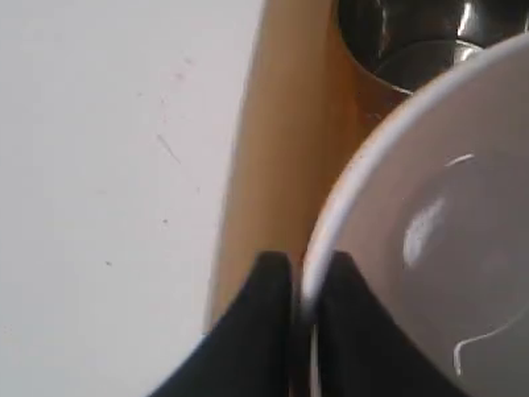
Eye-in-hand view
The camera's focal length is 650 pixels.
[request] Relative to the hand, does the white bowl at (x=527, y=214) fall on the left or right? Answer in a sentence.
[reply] Relative to the end effector, the white bowl at (x=527, y=214) falls on the right.
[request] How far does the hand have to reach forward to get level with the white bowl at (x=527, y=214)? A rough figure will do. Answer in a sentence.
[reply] The white bowl at (x=527, y=214) lies ahead of the gripper tips, along the gripper axis, by 3 cm.
